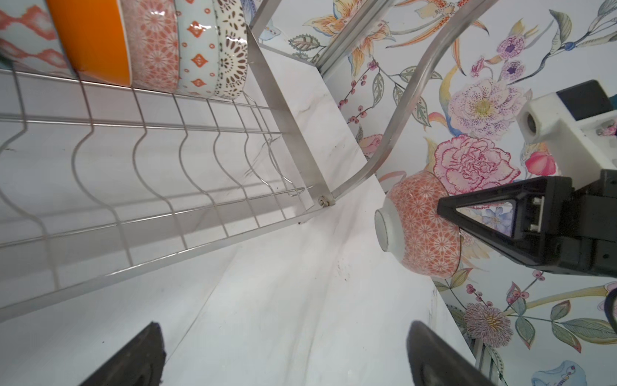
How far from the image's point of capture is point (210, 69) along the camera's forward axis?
226 mm

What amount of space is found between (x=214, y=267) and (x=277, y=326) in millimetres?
90

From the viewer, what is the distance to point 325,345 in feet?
0.965

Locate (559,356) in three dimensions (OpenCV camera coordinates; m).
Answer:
(0.473, 0.291, 0.515)

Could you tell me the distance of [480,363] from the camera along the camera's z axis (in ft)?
1.845

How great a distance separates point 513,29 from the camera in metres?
0.492

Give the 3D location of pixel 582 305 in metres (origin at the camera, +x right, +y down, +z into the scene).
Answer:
(0.486, 0.189, 0.490)

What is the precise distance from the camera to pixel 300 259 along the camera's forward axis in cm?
32.6

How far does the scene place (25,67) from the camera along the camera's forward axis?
0.523 ft

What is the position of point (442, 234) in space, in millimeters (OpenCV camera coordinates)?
(130, 38, 255)

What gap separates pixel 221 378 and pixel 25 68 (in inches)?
10.52

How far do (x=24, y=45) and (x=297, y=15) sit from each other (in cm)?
53.1

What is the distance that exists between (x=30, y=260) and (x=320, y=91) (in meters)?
0.570

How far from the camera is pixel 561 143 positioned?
0.228 meters

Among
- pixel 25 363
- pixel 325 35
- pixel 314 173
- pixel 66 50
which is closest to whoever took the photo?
pixel 25 363

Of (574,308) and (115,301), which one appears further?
(574,308)

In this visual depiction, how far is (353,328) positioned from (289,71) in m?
0.473

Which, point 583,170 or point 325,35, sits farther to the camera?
point 325,35

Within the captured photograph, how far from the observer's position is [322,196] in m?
0.319

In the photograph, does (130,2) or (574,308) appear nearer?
(130,2)

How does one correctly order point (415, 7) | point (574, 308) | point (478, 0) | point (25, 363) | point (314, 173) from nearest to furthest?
point (25, 363), point (478, 0), point (314, 173), point (574, 308), point (415, 7)

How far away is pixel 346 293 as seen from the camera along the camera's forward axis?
0.358 m

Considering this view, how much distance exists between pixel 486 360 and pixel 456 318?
86 millimetres
